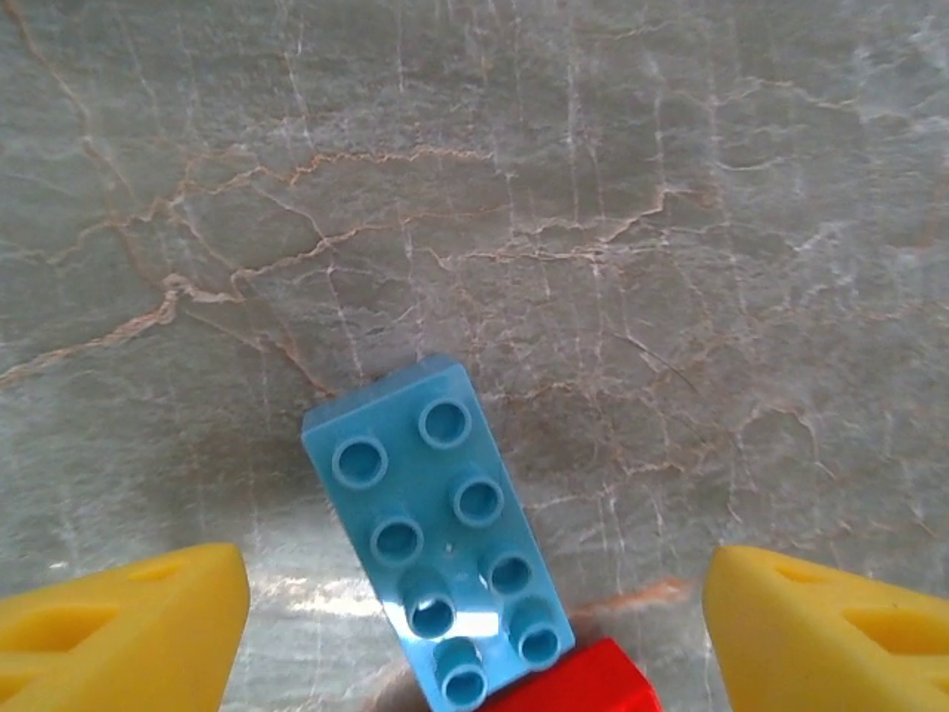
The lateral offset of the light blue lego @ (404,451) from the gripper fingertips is 1.3 centimeters to the left.
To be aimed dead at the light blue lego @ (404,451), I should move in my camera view up.
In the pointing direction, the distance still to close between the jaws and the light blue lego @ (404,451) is 1.8 centimeters.
